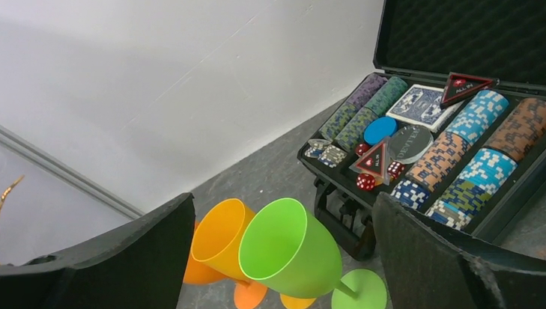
Work out how far point (97, 8) is from the camera's viewpoint. Give it in mm. No need to be exact. Tell me briefly.
Answer: Close to 638 millimeters.
How far back from the lens is point (499, 112)? Give it in mm. No need to be exact. Tell me briefly.
Answer: 348 millimeters.
Please estimate how far point (39, 81) lies from point (320, 189). Give it in mm. No need to be exact. Tell me briefly.
Answer: Somewhere around 688 millimeters.
